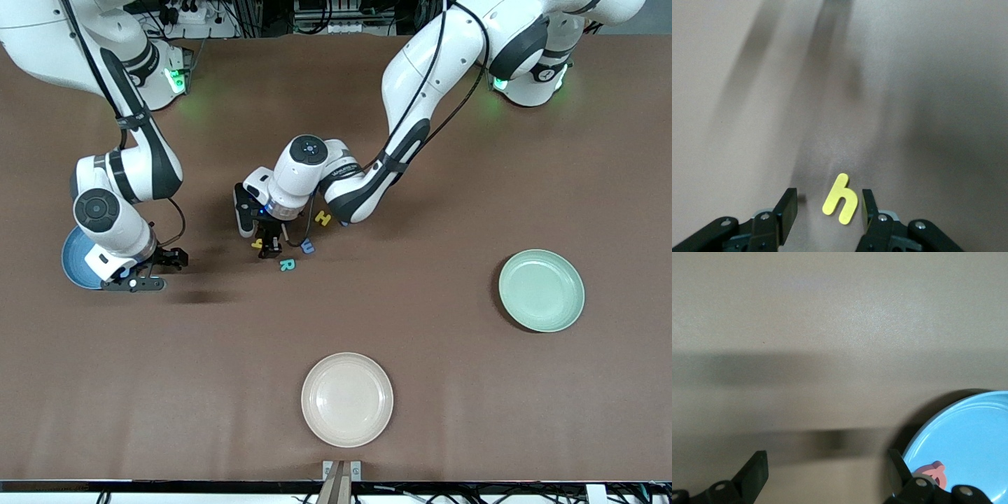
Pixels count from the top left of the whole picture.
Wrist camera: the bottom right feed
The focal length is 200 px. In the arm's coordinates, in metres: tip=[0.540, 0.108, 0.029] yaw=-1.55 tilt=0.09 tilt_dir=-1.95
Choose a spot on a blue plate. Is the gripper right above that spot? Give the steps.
Blue plate: pixel (966, 430)
Where the gripper would land: (826, 435)
Error right in the image ~ 0.143 m
Error up in the image ~ -0.002 m
Image right, in the arm's axes = (cos(yaw), sin(yaw)) = (cos(-1.55), sin(-1.55)) = (0.021, -1.000)
Image up, in the arm's axes = (-sin(yaw), cos(yaw)) = (1.000, 0.021)
Move = error right * image right + error up * image up = 0.143 * (0.021, -1.000) + (-0.002) * (1.000, 0.021) = (0.001, -0.143) m
Goal = tip + move = (0.540, 0.108) + (0.001, -0.143) = (0.541, -0.035) m
Length of the move = sqrt(0.001**2 + (-0.143)**2) = 0.143 m
Lined up (within 0.02 m)? 0.143 >= 0.02, so no
